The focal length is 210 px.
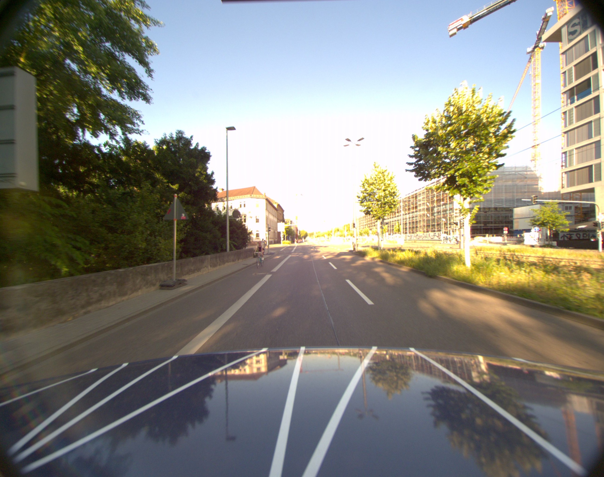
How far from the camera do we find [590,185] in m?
29.7

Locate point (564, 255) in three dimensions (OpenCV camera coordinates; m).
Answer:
(16.94, 0.92, 13.77)

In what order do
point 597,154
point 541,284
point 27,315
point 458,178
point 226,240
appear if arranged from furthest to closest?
point 597,154 > point 226,240 > point 458,178 > point 541,284 > point 27,315

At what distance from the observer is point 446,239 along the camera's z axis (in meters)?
51.0

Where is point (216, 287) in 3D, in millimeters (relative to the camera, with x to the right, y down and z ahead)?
(-3281, 1752, 8026)

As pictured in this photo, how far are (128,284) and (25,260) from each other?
5.74 ft

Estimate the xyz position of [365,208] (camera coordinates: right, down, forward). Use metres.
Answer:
(5.48, -2.89, 18.73)

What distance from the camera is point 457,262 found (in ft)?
26.4

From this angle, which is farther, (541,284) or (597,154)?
(597,154)

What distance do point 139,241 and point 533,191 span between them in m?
90.3

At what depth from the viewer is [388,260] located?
12.2 m

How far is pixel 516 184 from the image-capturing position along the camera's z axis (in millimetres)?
60650

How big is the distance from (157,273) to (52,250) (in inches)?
91.3

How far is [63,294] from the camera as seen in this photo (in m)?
3.97

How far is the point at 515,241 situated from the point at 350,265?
167ft

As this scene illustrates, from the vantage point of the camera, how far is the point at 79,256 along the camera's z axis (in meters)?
5.50

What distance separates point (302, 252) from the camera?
80.3 feet

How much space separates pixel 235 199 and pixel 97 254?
50541 millimetres

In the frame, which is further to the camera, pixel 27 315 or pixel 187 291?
pixel 187 291

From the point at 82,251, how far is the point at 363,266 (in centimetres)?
1124

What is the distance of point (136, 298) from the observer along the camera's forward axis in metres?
5.69

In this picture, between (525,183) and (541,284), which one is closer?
(541,284)

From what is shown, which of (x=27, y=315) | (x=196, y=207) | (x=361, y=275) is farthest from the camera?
(x=196, y=207)
